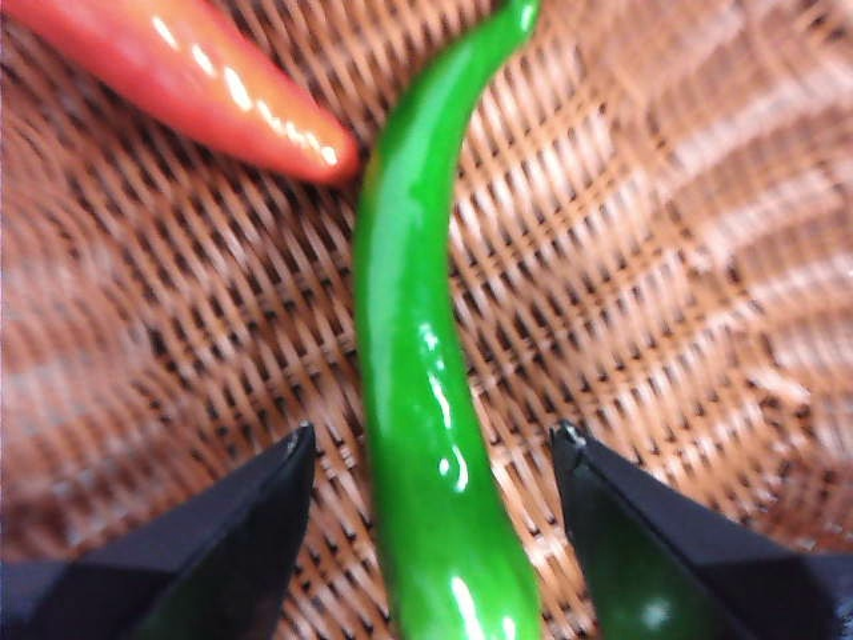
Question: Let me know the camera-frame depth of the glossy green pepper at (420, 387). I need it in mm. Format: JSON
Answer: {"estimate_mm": 128}

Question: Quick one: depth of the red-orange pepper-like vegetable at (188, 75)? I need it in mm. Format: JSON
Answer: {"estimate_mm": 126}

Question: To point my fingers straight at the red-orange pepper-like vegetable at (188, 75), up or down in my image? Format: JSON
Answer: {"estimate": "up"}

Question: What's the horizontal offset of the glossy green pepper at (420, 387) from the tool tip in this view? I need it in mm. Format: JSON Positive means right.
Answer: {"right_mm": -3}

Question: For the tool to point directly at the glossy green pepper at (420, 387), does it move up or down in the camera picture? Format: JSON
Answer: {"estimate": "up"}

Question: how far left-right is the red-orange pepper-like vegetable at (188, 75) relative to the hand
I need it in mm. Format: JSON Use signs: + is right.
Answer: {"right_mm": -51}

